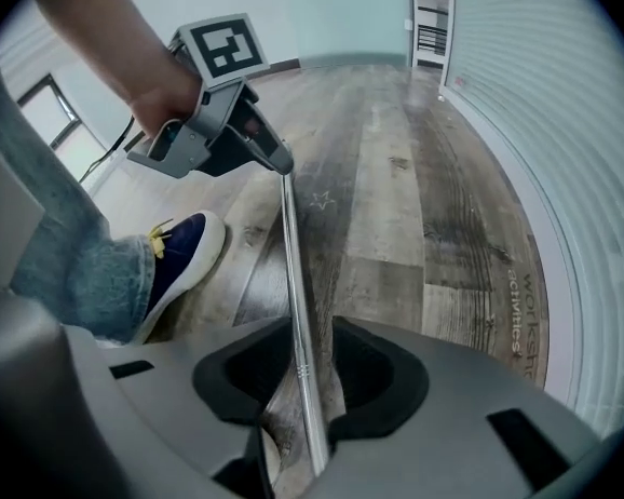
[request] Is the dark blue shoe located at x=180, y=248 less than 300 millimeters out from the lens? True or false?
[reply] True
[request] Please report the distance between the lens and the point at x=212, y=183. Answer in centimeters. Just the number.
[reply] 31.0
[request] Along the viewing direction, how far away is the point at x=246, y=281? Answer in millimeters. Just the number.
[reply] 199
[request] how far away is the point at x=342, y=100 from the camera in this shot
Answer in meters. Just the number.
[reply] 0.397
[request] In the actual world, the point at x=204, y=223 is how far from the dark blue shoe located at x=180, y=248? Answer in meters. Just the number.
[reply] 0.049
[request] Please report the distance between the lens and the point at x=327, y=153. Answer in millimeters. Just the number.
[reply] 278
